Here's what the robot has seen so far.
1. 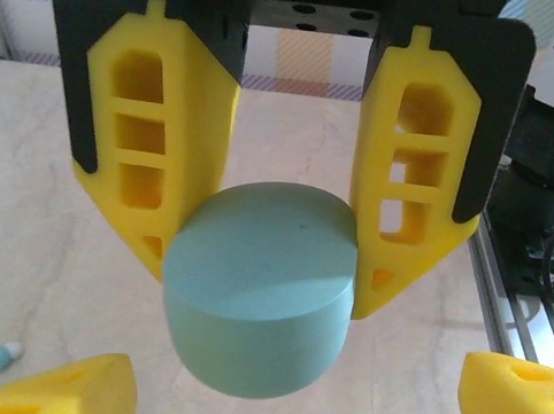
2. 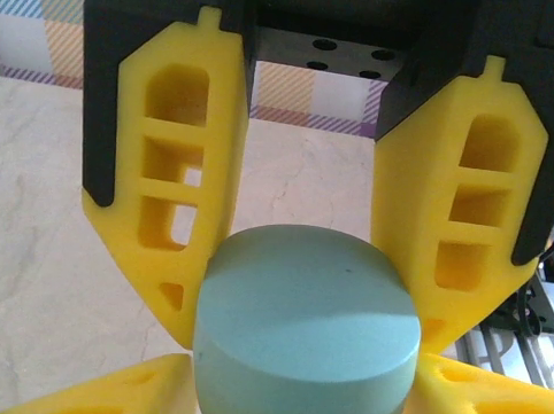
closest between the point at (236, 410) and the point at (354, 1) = point at (236, 410)
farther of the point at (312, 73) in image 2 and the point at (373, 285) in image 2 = point at (312, 73) in image 2
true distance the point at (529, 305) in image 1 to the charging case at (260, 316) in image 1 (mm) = 385
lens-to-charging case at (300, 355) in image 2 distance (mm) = 67
